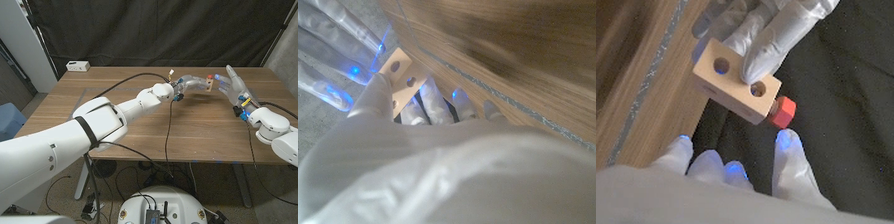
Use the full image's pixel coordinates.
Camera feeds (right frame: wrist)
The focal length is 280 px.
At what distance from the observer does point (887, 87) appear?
2.078 feet

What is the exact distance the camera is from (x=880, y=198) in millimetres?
581

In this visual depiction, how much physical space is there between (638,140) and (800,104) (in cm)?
36.3

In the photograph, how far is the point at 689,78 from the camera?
1.651 feet

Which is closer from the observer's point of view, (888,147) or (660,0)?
(660,0)

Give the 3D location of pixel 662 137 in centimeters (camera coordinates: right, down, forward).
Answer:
(-13.3, 4.2, 48.0)

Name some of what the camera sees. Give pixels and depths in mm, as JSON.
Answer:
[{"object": "block", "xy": [734, 82], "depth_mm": 211}]

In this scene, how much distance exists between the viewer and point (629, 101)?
0.363m

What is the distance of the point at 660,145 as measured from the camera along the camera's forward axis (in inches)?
19.14

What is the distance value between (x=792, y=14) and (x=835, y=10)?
54.0 centimetres

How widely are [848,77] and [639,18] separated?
0.478 m

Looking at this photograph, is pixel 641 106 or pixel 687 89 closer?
pixel 641 106

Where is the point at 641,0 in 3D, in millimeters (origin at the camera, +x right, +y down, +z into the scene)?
(-105, -106, 322)

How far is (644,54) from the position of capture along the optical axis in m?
0.360

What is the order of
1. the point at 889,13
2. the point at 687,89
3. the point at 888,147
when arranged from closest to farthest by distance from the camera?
the point at 687,89 → the point at 888,147 → the point at 889,13

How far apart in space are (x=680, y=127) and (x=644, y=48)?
212 mm

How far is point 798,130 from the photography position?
628mm

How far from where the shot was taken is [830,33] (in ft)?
2.202
